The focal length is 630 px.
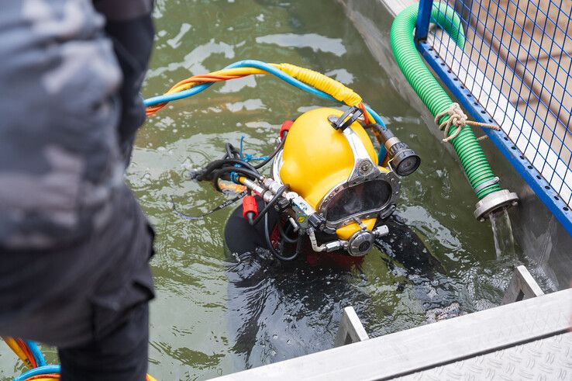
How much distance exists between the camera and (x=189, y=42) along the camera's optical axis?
4.58 meters

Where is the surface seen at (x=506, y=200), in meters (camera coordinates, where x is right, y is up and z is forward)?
(1.03, -0.05, 2.93)

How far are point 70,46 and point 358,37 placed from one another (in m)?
4.11

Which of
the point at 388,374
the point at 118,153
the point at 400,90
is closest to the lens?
the point at 118,153

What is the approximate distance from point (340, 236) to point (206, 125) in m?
1.63

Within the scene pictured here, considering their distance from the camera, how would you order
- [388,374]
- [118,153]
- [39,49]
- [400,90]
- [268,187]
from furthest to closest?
[400,90], [268,187], [388,374], [118,153], [39,49]

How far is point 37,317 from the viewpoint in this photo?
1005mm

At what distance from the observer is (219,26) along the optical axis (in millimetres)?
4715

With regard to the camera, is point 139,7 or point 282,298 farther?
point 282,298

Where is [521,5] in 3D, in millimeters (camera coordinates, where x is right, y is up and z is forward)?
(1522, 1194, 4074)

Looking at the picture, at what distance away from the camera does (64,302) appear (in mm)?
996

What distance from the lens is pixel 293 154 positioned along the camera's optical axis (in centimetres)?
269

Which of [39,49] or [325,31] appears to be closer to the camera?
[39,49]

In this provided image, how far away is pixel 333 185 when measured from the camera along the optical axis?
2580 mm

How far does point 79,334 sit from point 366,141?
177cm

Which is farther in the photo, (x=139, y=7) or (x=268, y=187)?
(x=268, y=187)

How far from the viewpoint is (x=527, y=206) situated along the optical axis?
10.3 feet

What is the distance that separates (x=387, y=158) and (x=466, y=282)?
0.71 meters

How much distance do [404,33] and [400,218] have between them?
108 cm

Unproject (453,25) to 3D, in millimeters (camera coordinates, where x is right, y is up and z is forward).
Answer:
(951, 936, 3568)

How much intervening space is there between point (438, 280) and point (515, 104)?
3.79 feet

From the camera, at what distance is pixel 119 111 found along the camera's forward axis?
3.39 ft

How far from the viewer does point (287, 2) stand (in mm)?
5020
